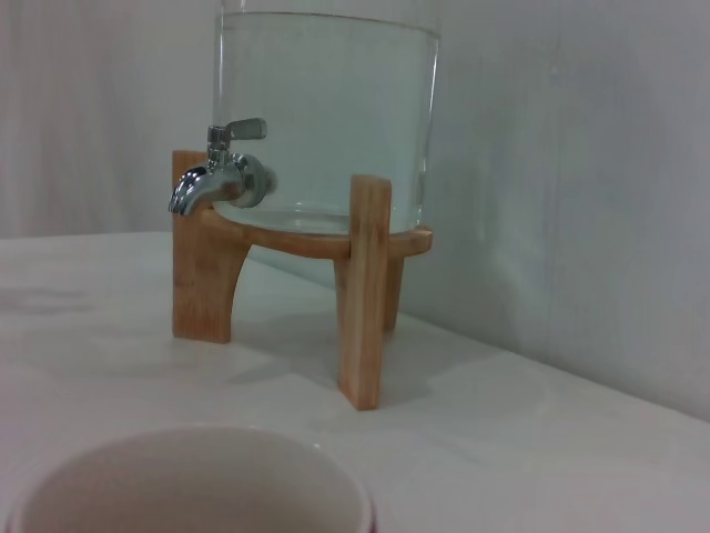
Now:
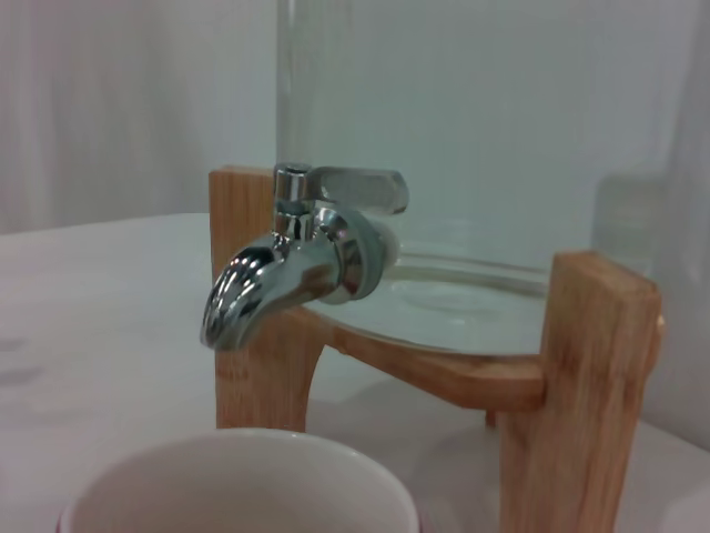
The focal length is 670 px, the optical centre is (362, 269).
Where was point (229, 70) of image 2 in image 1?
[189, 122]
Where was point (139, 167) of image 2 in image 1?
[113, 203]
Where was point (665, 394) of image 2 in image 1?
[470, 314]
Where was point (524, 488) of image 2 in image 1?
[344, 310]
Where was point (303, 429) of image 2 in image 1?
[229, 321]
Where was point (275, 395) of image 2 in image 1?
[211, 296]
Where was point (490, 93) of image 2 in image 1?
[316, 95]
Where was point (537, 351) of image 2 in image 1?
[347, 233]
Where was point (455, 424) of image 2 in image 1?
[333, 332]
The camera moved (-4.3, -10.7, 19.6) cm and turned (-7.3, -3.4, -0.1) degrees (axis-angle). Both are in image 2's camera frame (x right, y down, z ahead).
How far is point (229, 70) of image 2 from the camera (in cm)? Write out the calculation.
Match in image 1: (189, 122)
Lens distortion: small
Without the rotation = (189, 122) rotated by (7.3, 3.4, 0.1) degrees = (226, 32)
Disparity in y = 32 - 70 = -38 px
Pixels from centre = 32 - 269 = -237 px
Depth = (focal length · move down - pixels from centre · move ahead) / disparity = (670 · (-10.7) - (-237) · 19.6) / (-38) = (-7169 - (-4645.2)) / (-38) = -2523.8 / (-38) = 66.4 cm
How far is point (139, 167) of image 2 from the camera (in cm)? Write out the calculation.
Match in image 1: (113, 203)
Lens distortion: small
Without the rotation = (113, 203) rotated by (7.3, 3.4, 0.1) degrees = (153, 117)
Disparity in y = 117 - 167 = -50 px
Pixels from centre = 117 - 269 = -152 px
Depth = (focal length · move down - pixels from centre · move ahead) / disparity = (670 · (-10.7) - (-152) · 19.6) / (-50) = (-7169 - (-2979.2)) / (-50) = -4189.8 / (-50) = 83.8 cm
